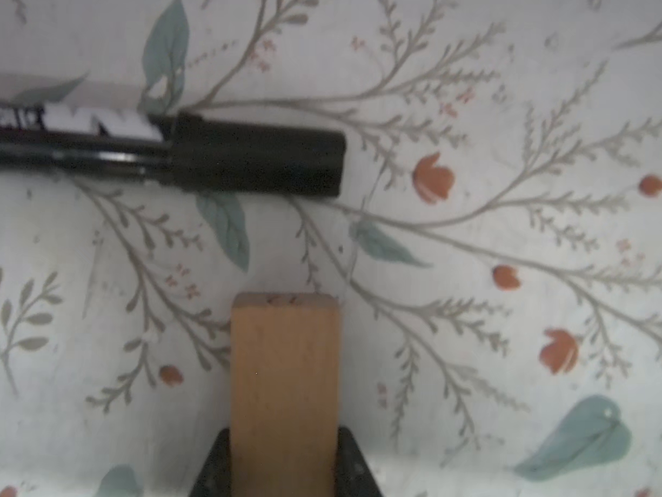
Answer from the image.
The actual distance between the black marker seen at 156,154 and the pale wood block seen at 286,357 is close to 5.0 centimetres.
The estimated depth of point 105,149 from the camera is 7.1 centimetres.
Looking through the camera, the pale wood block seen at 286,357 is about 8.1 centimetres away.
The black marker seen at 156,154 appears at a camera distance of 7.3 centimetres.
